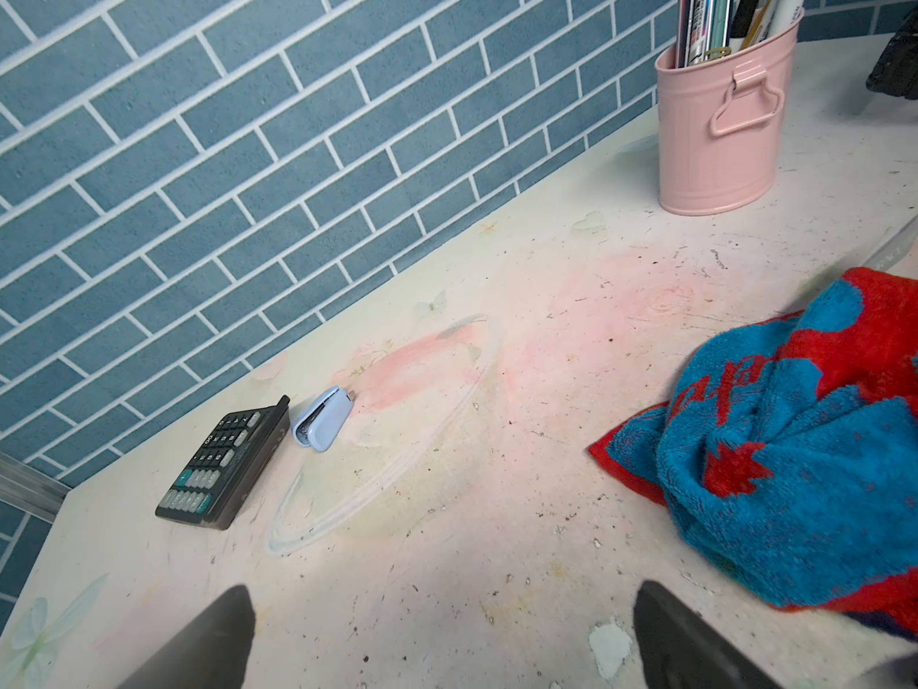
(1) Compute the distance along the gripper's forward axis from the finger tips to the cloth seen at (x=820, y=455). Answer in cm.
Solution: About 5.9 cm along the axis.
(2) Does the cloth lie on the left-hand or right-hand side of the gripper?
Solution: Confirmed: right.
